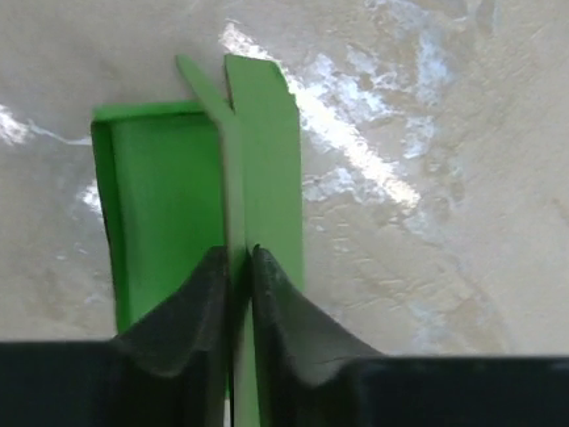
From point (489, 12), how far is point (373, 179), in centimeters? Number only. 9.2
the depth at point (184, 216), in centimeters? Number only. 22.2
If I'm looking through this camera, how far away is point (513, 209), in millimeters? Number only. 264
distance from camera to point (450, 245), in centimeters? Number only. 26.2
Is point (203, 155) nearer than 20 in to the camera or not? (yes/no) Yes.
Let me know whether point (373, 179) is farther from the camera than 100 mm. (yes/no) Yes.
